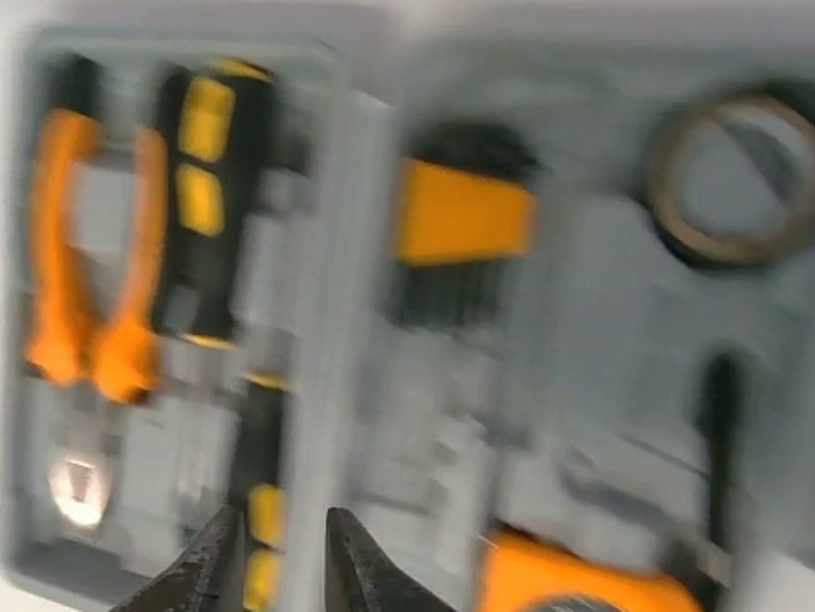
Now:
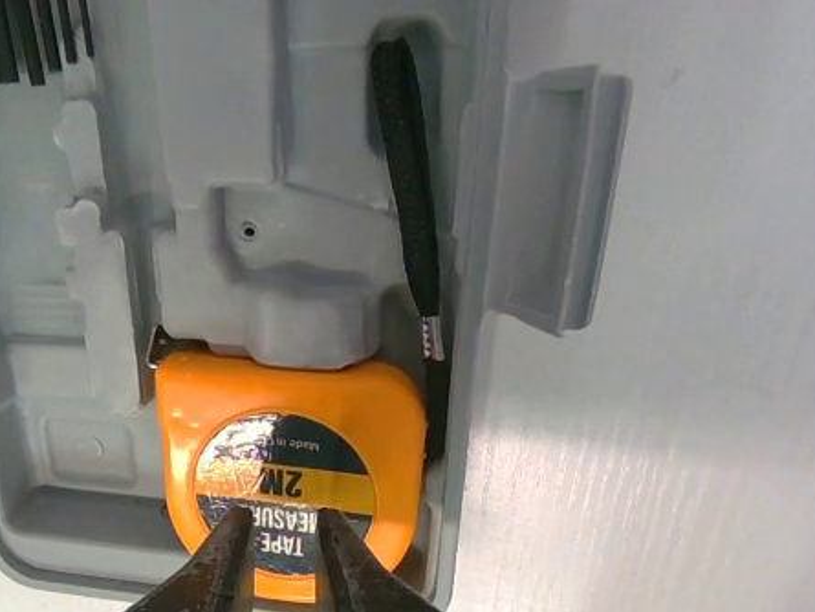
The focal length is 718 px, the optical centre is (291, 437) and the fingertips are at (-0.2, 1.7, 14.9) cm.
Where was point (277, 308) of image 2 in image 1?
[599, 521]
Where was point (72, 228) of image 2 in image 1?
[462, 437]
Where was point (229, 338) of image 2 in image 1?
[554, 535]
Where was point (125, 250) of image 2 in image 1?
[495, 459]
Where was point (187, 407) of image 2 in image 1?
[515, 579]
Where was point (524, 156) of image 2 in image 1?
out of view
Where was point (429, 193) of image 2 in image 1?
[732, 465]
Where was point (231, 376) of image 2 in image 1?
[555, 563]
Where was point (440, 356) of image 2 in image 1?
[727, 583]
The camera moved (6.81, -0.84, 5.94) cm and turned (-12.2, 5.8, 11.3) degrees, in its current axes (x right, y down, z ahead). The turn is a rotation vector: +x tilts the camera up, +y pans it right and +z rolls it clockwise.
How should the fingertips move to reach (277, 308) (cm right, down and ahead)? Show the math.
In image 1: (599, 521)
Lens distortion: small
Corrected for the turn = (599, 521) rotated by (12.2, -5.8, -11.3) degrees = (513, 315)
Shift in x = 513 - 277 = 236 px
Pixels from centre = 513 - 291 = 222 px
Depth = (focal length * move right - pixels from centre * move ahead) / shift = (718 * 6.81 - 222 * 5.94) / 236 = (4889.58 - 1318.68) / 236 = 3570.9 / 236 = 15.1 cm
Right of the camera = (x - centre x) * depth / focal length = (277 - 291) * 15.1 / 718 = -0.3 cm
Down from the camera = (y - centre y) * depth / focal length = (308 - 437) * 15.1 / 718 = -2.7 cm
Offset = (right, down, depth) - fingertips = (-0.3, -2.7, 15.1) - (-0.2, 1.7, 14.9) = (-0.1, -4.4, 0.2) cm
Between the fingers? no
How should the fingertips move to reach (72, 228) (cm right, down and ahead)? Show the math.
In image 1: (462, 437)
Lens distortion: small
Corrected for the turn = (462, 437) rotated by (12.2, -5.8, -11.3) degrees = (372, 257)
Shift in x = 372 - 72 = 300 px
Pixels from centre = 372 - 291 = 81 px
Depth = (focal length * move right - pixels from centre * move ahead) / shift = (718 * 6.81 - 81 * 5.94) / 300 = (4889.58 - 481.14) / 300 = 4408.44 / 300 = 14.7 cm
Right of the camera = (x - centre x) * depth / focal length = (72 - 291) * 14.7 / 718 = -4.5 cm
Down from the camera = (y - centre y) * depth / focal length = (228 - 437) * 14.7 / 718 = -4.3 cm
Offset = (right, down, depth) - fingertips = (-4.5, -4.3, 14.7) - (-0.2, 1.7, 14.9) = (-4.3, -6.0, -0.2) cm
Between the fingers? no
